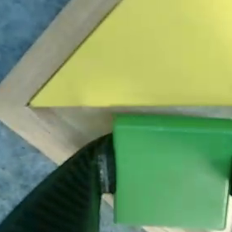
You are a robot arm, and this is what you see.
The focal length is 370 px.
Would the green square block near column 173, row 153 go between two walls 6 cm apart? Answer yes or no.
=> yes
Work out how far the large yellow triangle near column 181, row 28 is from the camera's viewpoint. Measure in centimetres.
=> 10.3
